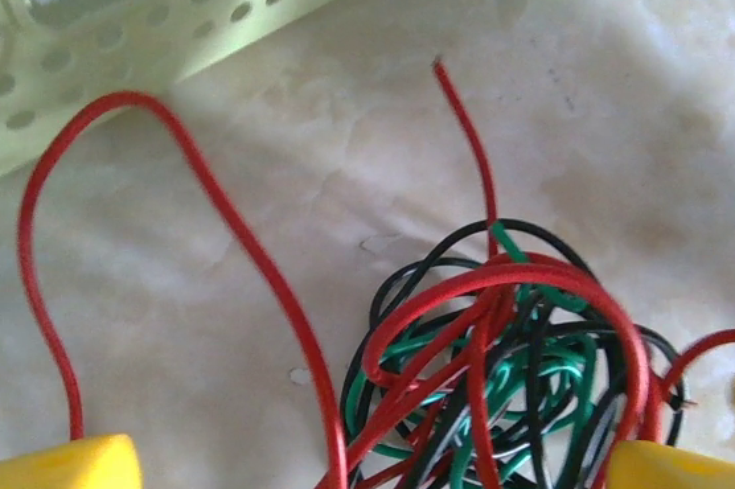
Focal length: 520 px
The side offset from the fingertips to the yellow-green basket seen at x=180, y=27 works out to 5.7 centimeters left.
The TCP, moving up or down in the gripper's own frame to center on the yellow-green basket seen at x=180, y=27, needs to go 7.1 centimeters up.
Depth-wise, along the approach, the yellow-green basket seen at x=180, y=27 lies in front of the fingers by 9.9 centimeters.
